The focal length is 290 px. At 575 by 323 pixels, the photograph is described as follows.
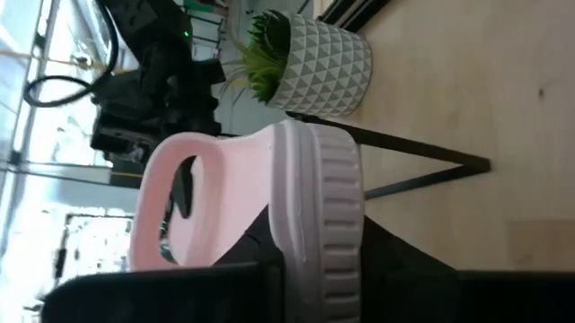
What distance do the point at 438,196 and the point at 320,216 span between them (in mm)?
254

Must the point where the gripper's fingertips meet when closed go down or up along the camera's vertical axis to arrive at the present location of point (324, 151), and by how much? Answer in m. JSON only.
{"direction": "up", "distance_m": 0.023}

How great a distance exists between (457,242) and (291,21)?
309 millimetres

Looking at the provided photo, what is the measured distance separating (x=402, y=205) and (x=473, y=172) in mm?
89

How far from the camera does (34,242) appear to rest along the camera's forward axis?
2.739 meters

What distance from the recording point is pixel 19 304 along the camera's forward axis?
8.589 ft

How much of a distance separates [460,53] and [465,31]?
0.066 ft

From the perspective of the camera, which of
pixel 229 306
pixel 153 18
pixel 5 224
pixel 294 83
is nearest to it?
pixel 229 306

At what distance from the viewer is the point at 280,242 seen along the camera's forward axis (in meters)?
0.070

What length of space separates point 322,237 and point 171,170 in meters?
0.168

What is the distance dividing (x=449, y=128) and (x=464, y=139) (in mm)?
21

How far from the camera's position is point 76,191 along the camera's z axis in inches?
115.04

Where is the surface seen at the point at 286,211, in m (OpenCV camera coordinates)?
(-0.001, 0.012, 0.074)

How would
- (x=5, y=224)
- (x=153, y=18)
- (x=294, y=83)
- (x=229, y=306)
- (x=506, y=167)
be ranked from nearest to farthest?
(x=229, y=306) < (x=506, y=167) < (x=153, y=18) < (x=294, y=83) < (x=5, y=224)

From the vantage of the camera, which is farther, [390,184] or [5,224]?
[5,224]

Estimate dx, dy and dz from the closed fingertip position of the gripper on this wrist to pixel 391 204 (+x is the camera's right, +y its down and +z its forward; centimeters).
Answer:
(11.0, 2.8, 23.5)

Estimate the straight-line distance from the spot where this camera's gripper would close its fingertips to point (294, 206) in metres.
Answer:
0.038

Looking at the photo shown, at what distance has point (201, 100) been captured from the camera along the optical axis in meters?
0.333

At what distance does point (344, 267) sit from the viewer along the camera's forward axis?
71 millimetres

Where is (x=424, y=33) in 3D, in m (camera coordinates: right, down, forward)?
(0.152, -0.148, 0.327)

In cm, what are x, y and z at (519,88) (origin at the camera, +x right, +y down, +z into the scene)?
(18.3, -6.1, 22.9)

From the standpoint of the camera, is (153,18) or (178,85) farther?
(178,85)

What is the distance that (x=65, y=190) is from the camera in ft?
9.507

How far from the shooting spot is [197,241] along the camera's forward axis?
21.6cm

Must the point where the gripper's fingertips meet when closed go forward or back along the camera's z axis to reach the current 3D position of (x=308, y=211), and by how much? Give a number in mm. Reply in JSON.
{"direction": "back", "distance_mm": 36}

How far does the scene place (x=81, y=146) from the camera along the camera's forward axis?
3.035 meters
